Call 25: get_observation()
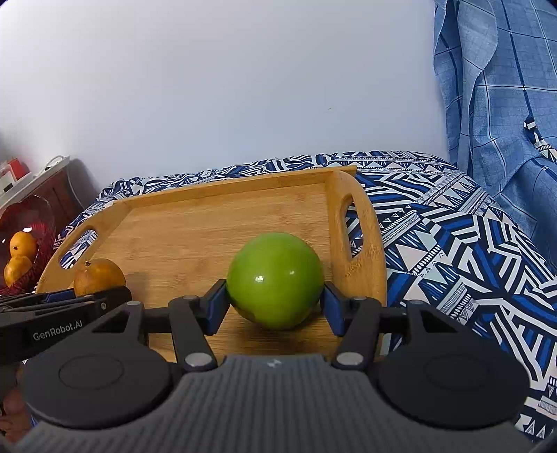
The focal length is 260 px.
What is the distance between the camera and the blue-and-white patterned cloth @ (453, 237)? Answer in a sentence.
The camera is separated from the blue-and-white patterned cloth @ (453, 237) by 21.7 cm.

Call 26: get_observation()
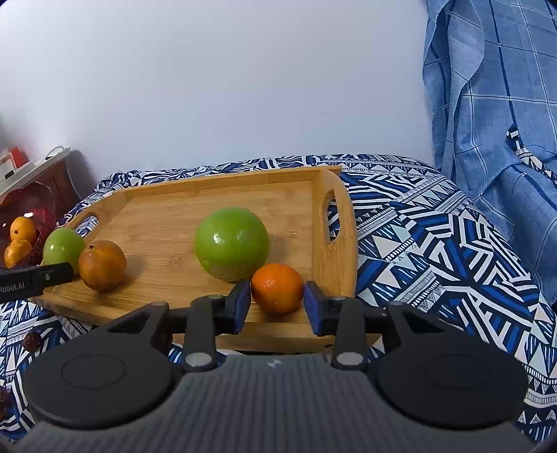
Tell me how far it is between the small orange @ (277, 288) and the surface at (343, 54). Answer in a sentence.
The actual distance between the small orange @ (277, 288) and the surface at (343, 54) is close to 49.0 cm.

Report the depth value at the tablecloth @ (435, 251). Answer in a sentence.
In this image, the depth of the tablecloth @ (435, 251) is roughly 22.5 cm.

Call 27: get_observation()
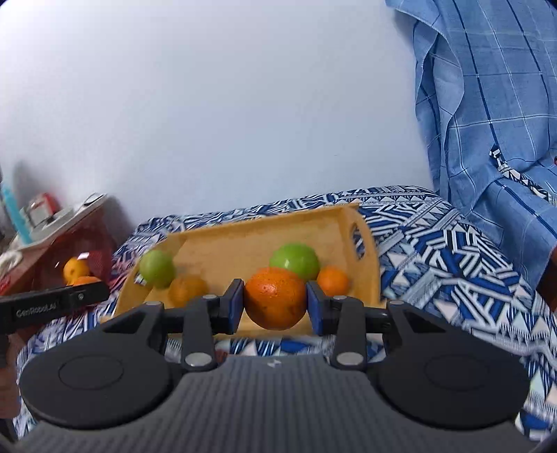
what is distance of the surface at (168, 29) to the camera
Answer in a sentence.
The camera is separated from the surface at (168, 29) by 49.0 cm.

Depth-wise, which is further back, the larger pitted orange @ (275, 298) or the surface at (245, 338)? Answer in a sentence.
Comparing the larger pitted orange @ (275, 298) with the surface at (245, 338), the object at greater depth is the surface at (245, 338).

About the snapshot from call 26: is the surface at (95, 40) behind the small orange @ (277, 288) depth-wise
Yes

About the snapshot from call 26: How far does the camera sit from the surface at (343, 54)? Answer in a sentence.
The estimated depth of the surface at (343, 54) from the camera is 42.8 cm.

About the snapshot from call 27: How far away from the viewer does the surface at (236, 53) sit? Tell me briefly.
The surface at (236, 53) is at a depth of 52.2 cm.

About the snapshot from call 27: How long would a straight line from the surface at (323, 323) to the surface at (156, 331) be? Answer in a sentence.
Between the surface at (323, 323) and the surface at (156, 331), the distance is 6.0 cm.

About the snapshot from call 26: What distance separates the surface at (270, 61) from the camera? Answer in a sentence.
Judging by eye, the surface at (270, 61) is 45.1 cm from the camera.

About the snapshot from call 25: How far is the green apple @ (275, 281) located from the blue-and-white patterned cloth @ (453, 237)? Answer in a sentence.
The vector from the green apple @ (275, 281) to the blue-and-white patterned cloth @ (453, 237) has a length of 20.6 cm.

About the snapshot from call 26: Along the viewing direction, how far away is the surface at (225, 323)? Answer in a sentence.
From where the picture was taken, the surface at (225, 323) is about 9.3 cm away.

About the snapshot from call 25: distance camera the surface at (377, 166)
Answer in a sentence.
The distance between the lens and the surface at (377, 166) is 38.8 cm.

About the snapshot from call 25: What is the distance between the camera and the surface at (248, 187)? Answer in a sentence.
The range from the camera to the surface at (248, 187) is 33.4 cm.

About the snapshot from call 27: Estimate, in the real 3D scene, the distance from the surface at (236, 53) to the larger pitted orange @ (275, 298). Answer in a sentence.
A string stretched from the surface at (236, 53) to the larger pitted orange @ (275, 298) would measure 60.4 cm.

